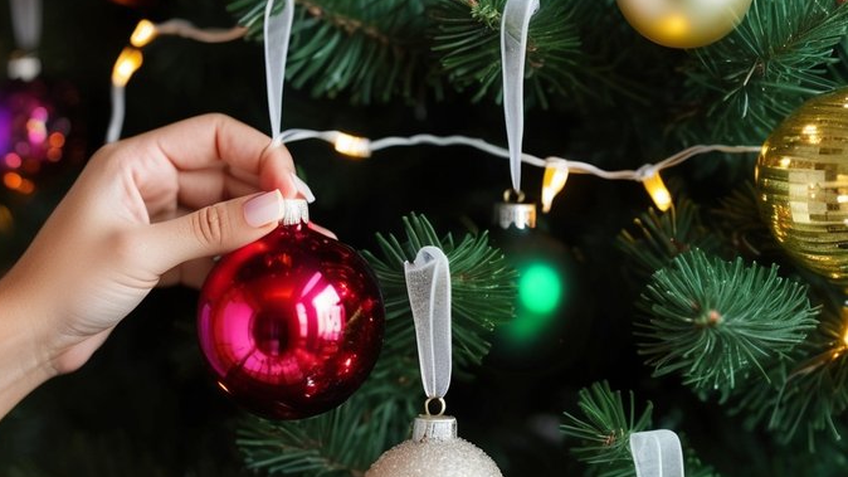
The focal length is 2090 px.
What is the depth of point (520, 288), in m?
0.788
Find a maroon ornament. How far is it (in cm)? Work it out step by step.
Location: (290, 320)
Edge pixels: (272, 415), (307, 205)
Apparent span = √((307 - 272)² + (415 - 205)²) = 213 px
True span ≈ 7.6 cm
Distance from the camera = focal length × true span / apparent span = 2090 × 7.6 / 213 = 74.6 cm
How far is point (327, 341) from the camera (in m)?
0.741
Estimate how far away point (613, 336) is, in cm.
89.7
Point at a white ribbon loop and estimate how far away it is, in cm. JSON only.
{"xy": [515, 74], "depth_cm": 77.0}
